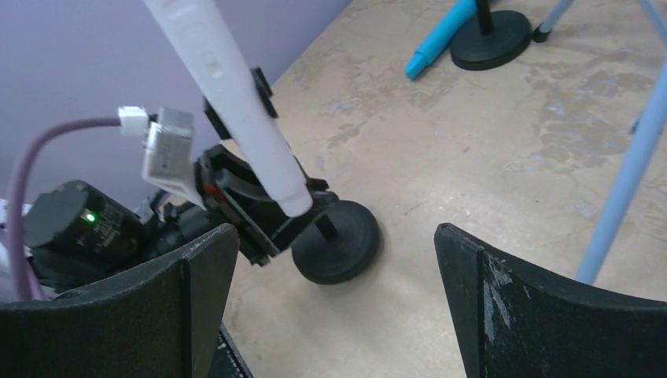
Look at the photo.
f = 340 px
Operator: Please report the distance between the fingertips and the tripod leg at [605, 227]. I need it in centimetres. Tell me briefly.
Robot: The Euclidean distance from the gripper fingertips to the tripod leg at [605, 227] is 21.0 centimeters.
